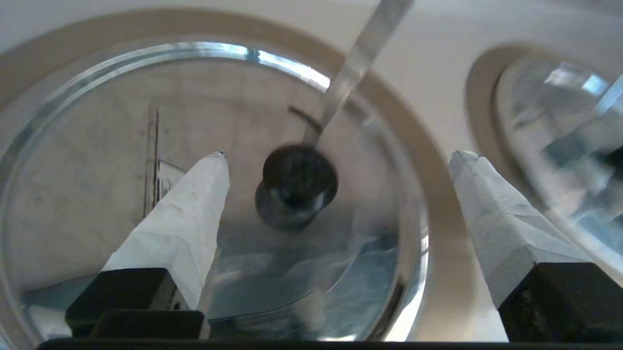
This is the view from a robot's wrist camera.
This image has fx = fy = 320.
The z-distance from the camera to the spot at (542,39) is 38 centimeters.
The spot at (584,191) appears at a camera distance of 27 centimeters.
The depth of the spot at (508,68) is 33 centimeters.
In camera coordinates, the spot at (593,92) has a depth of 36 centimeters.
The spot at (584,191) lies at a distance from the spot at (542,39) of about 22 centimeters.
From the look of it, the spot at (355,236) is 21 centimeters from the camera.
From where the picture was taken, the spot at (431,236) is about 22 centimeters away.
